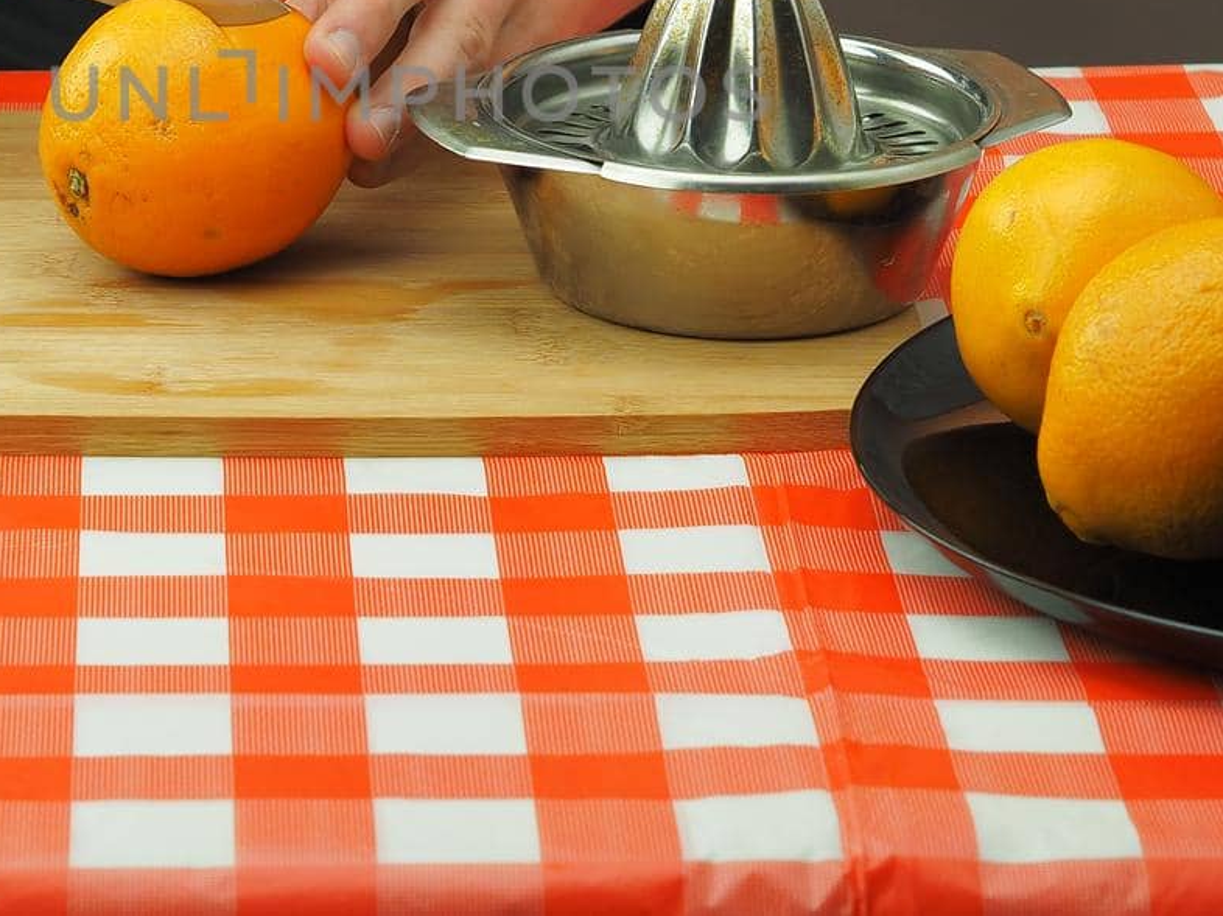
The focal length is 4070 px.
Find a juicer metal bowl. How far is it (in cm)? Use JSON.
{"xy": [738, 156], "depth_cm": 101.7}
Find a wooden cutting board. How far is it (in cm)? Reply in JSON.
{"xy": [175, 352], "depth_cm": 99.5}
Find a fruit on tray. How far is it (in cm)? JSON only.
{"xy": [1219, 392], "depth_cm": 84.3}
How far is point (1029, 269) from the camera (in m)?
0.910
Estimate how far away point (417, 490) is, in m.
0.943
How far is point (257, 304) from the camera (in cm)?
102.8
